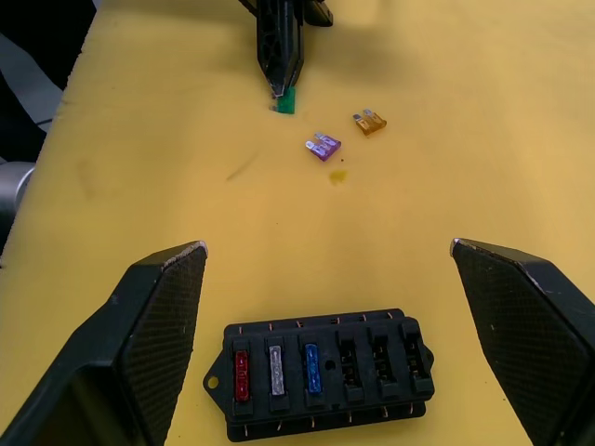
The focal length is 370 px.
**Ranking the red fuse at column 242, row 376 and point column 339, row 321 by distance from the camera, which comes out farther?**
point column 339, row 321

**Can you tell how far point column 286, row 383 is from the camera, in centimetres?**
15.0

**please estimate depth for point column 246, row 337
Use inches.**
6.2

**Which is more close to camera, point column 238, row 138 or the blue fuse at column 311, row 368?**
blue fuse at column 311, row 368

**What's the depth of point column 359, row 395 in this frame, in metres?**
0.149

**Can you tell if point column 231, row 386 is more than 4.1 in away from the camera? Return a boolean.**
True

